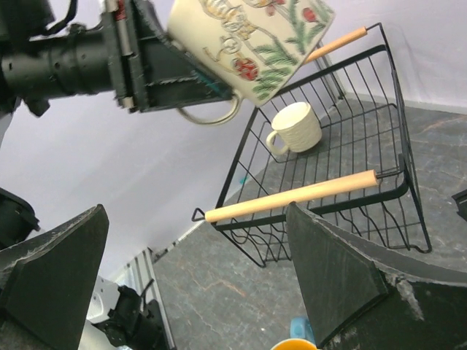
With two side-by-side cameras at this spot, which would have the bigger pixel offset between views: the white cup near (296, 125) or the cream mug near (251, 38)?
the cream mug
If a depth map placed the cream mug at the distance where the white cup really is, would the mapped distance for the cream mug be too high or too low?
too high
